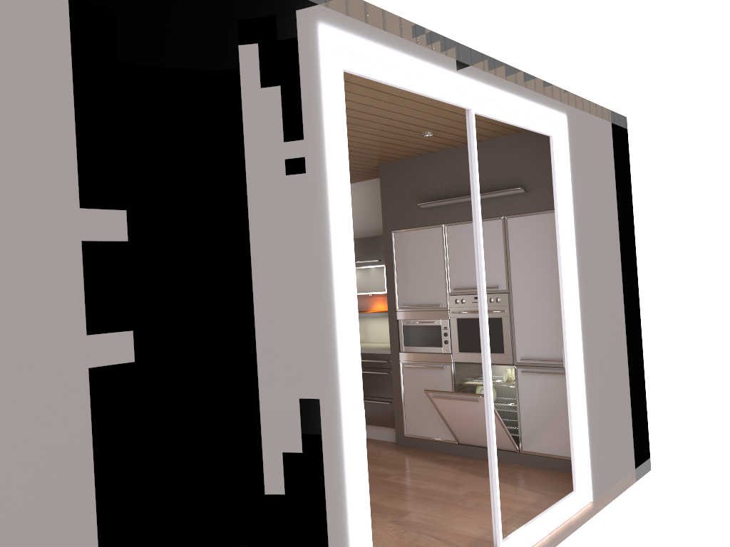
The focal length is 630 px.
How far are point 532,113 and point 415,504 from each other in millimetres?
2746

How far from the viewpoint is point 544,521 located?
3.85 m

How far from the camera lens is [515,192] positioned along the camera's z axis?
506 cm

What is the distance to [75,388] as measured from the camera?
1742 mm

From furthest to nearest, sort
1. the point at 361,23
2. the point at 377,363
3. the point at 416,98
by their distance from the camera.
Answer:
the point at 377,363 > the point at 416,98 > the point at 361,23

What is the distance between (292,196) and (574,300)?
258 centimetres

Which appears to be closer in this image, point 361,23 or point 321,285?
point 321,285

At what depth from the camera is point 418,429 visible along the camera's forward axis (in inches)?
231

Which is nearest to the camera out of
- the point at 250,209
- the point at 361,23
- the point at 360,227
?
the point at 250,209

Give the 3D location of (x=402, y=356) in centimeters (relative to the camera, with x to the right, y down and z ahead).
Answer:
(35, 78, 595)

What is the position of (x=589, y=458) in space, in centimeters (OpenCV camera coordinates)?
(152, 125, 427)

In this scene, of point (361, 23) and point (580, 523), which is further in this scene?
point (580, 523)

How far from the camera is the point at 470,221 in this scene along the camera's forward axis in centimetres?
541

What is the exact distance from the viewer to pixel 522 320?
5.13 meters

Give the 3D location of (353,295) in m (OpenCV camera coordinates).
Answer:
(-0.05, 0.09, 2.65)

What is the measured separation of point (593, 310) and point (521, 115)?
1.51 metres

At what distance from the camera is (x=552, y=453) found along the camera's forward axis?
16.4ft

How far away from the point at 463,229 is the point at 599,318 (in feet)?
4.70

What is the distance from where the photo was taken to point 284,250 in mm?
2341

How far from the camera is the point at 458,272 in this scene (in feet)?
18.1

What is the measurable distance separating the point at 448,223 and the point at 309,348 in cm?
338

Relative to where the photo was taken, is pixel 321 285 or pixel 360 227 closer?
pixel 321 285

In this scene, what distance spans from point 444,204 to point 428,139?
65cm
